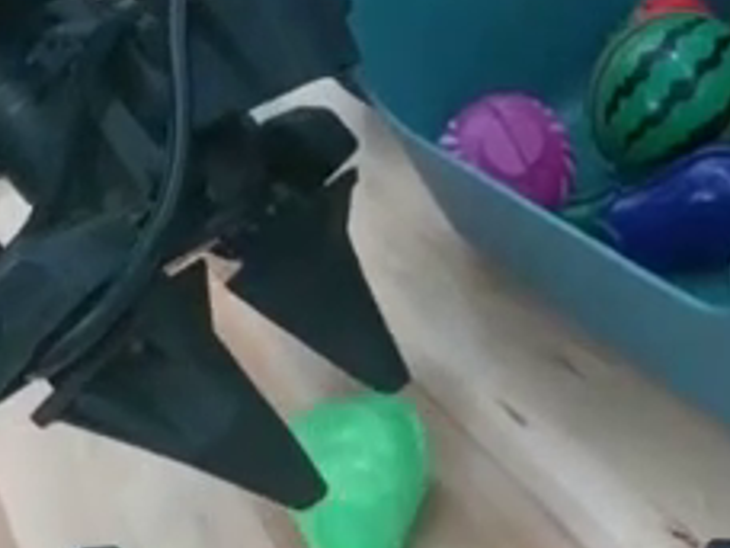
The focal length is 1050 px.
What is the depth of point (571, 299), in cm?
34.7
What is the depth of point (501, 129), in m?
0.388
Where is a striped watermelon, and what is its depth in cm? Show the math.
Pixel: (673, 104)
Edges: (647, 19), (688, 147)
Apparent size = √((688 − 647)² + (147 − 19)²) = 134 px
Physical size ≈ 5.0 cm
Depth = focal length × physical size / apparent size = 1050 × 5.0 / 134 = 39.2 cm
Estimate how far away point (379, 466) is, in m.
0.321
